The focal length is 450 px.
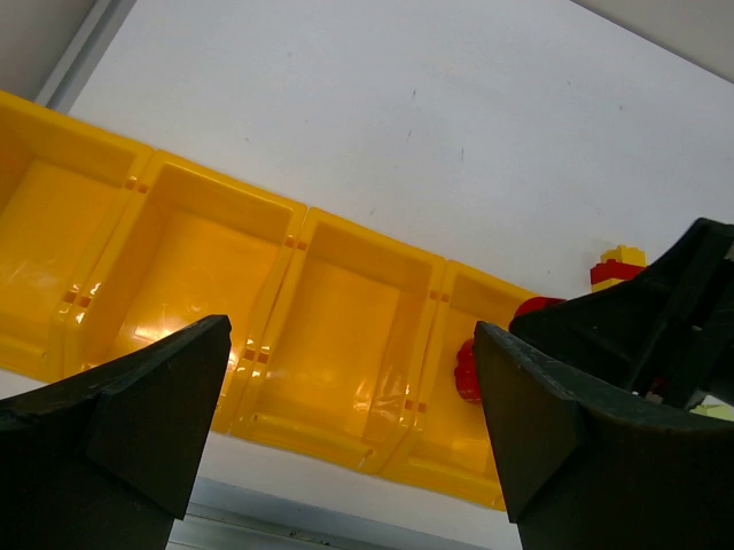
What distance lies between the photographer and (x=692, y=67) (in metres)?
0.651

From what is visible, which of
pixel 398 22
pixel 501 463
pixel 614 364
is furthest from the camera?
pixel 398 22

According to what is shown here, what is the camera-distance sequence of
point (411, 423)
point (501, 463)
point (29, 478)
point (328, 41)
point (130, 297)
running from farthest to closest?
point (328, 41)
point (130, 297)
point (411, 423)
point (501, 463)
point (29, 478)

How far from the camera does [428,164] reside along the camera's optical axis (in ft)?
1.588

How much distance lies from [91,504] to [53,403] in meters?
0.019

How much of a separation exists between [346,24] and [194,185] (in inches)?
11.38

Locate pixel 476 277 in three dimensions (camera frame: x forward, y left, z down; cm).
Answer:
(37.2, -9.0, -0.1)

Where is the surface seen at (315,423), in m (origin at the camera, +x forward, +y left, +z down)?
(0.382, 0.043, 0.123)

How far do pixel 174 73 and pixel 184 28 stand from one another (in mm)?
56

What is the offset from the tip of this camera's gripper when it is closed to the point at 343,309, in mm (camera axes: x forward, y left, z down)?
(267, 16, 12)

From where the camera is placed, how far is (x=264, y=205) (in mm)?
347

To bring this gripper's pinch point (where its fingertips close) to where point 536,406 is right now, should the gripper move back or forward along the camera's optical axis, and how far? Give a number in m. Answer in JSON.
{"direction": "back", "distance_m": 0.056}

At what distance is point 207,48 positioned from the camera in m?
0.450

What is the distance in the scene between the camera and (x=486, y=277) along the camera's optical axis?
37.6 centimetres

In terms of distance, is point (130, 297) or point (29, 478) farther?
point (130, 297)

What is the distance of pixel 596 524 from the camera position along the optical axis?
71 mm

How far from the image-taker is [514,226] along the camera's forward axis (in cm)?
49.3

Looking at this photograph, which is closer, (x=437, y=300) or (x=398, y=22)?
(x=437, y=300)

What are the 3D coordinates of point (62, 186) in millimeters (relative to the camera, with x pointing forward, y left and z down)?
(378, 258, -79)

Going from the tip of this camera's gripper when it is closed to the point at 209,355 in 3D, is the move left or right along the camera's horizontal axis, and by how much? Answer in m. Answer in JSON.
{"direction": "left", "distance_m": 0.040}

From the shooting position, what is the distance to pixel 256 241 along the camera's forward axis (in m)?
0.409

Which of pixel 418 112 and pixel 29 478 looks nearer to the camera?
pixel 29 478

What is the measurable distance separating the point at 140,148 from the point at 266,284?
136 millimetres

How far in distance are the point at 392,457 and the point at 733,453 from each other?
318 mm

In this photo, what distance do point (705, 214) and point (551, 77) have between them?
27.0cm

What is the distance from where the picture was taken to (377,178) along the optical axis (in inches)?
18.25

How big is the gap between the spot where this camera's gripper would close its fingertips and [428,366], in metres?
0.204
